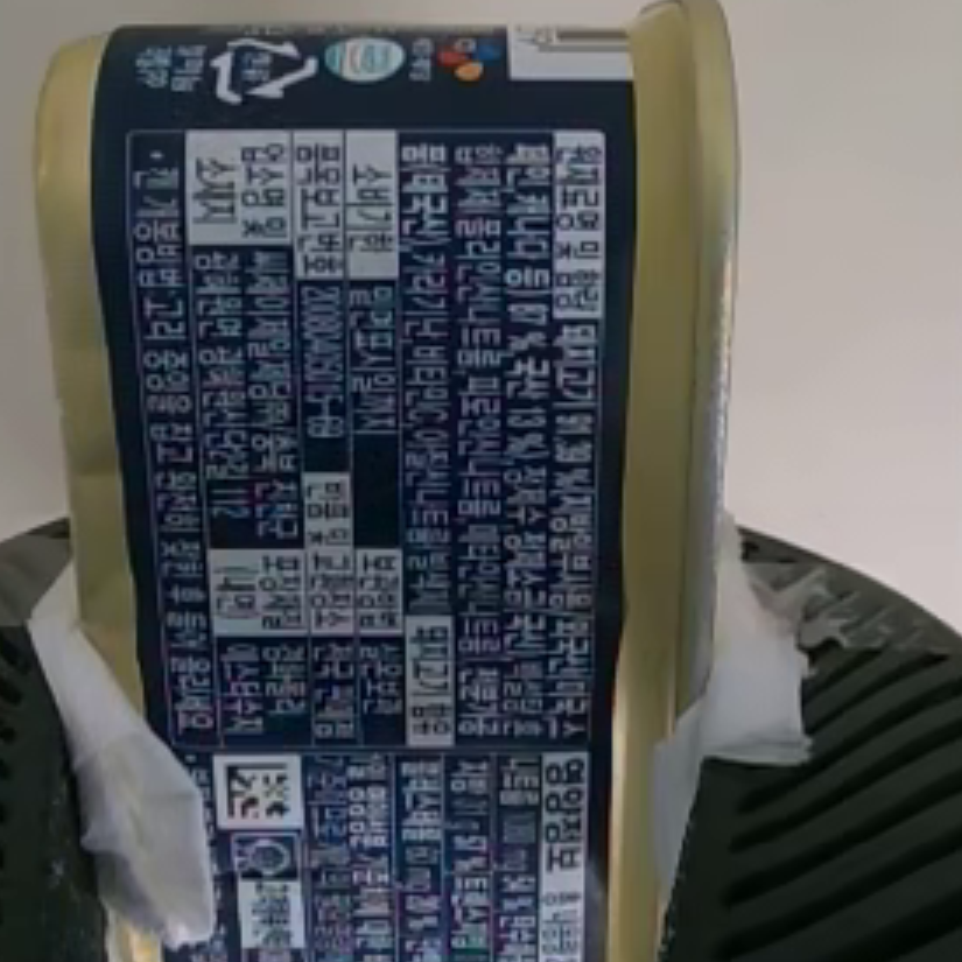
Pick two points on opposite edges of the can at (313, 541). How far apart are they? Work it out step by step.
Physical size ≈ 4.6 cm
Opposite edges: (75, 558), (713, 515)
Size in pixels = √((713 - 75)² + (558 - 515)²) = 639 px
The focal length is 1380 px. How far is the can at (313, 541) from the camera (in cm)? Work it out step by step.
Distance = focal length · physical size / size in pixels = 1380 · 4.6 / 639 = 9.9 cm
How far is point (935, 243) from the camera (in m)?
0.215
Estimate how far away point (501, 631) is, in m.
0.101
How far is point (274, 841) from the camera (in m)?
0.106
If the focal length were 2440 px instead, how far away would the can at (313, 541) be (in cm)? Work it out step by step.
Distance = focal length · physical size / size in pixels = 2440 · 4.6 / 639 = 17.6 cm
